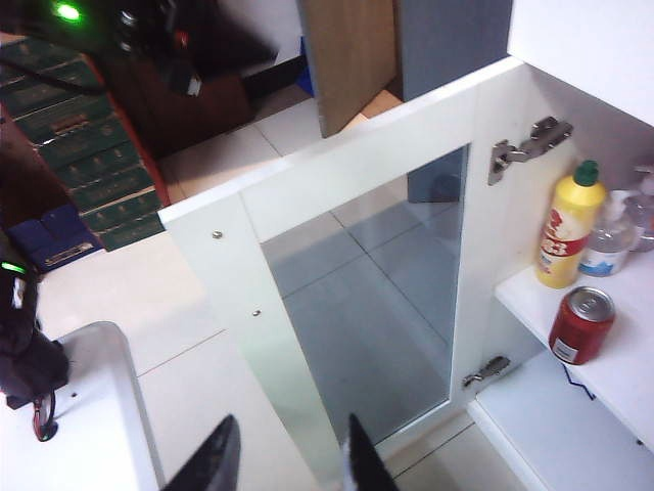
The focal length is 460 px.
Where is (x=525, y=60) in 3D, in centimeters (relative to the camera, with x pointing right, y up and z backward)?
(19.4, 18.4, -47.0)

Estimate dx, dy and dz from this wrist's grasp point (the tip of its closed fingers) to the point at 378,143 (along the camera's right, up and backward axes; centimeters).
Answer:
(5.3, 13.4, -35.1)

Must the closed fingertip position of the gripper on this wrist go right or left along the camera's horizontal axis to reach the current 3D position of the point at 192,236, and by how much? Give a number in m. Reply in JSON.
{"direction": "left", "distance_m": 0.113}

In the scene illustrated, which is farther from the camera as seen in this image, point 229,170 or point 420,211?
point 229,170

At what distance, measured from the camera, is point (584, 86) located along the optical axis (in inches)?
16.55

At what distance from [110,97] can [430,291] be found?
1.183 metres

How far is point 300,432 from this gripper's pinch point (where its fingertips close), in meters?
0.717

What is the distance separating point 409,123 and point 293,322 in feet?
0.918

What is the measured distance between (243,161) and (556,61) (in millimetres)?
1698

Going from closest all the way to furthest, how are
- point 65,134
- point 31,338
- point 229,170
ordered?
1. point 31,338
2. point 65,134
3. point 229,170

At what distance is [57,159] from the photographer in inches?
55.96

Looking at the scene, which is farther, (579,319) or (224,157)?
(224,157)

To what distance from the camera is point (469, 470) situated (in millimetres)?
1048

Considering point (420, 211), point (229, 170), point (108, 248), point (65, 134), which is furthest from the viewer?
point (229, 170)

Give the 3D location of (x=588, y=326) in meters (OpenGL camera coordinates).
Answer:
(0.324, -0.105, -0.594)

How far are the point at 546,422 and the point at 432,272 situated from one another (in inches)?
22.49

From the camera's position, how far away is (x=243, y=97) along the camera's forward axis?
2107mm

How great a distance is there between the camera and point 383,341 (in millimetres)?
730

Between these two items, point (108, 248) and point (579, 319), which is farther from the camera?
point (108, 248)

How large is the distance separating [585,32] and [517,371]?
2.835 feet

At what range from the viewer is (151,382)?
1.333m

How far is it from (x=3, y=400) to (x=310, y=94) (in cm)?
206.5

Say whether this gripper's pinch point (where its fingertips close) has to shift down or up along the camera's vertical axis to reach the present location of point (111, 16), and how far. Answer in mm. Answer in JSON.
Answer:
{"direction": "up", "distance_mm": 167}

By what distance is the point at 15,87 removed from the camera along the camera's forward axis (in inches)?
49.27

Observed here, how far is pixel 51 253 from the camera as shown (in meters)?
1.674

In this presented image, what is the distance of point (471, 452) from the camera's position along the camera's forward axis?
1071 mm

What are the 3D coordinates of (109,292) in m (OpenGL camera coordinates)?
(-0.760, -0.163, -1.590)
